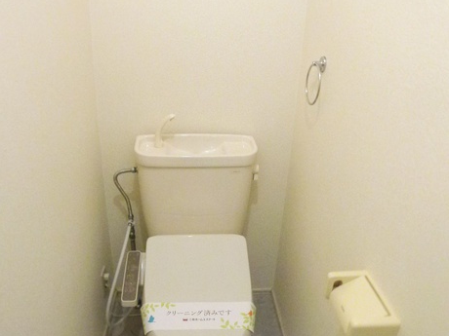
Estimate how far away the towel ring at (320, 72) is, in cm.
114.0
